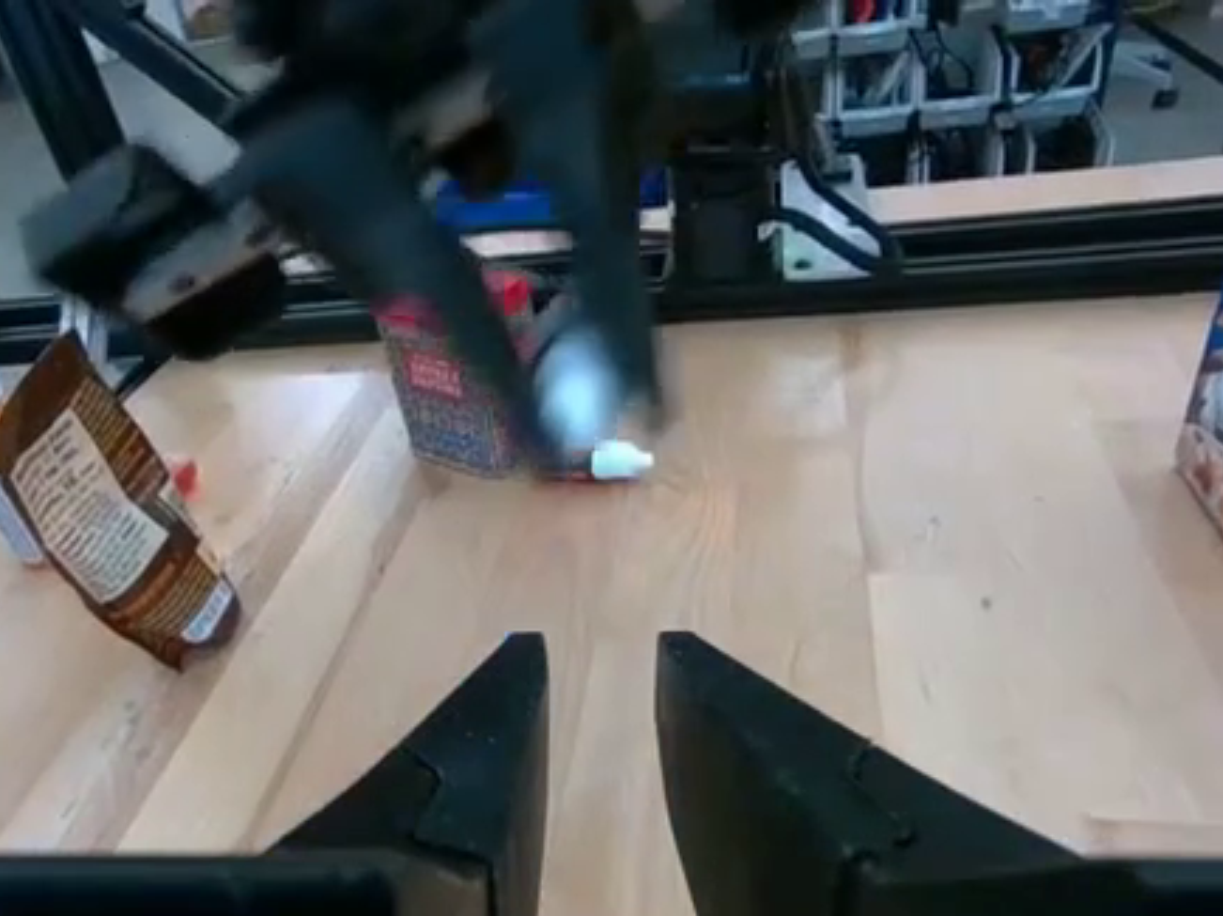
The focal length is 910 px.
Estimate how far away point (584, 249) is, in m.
0.158
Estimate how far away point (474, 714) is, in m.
0.081
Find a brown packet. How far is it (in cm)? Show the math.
Pixel: (88, 480)
Edge pixels: (23, 381), (193, 647)
Size in the image = sqrt((193 - 23)**2 + (647 - 381)**2) = 316 px
Actual size ~ 11.5 cm
Depth = focal length * actual size / size in the image = 910 * 11.5 / 316 = 33.1 cm
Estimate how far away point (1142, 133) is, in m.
2.702
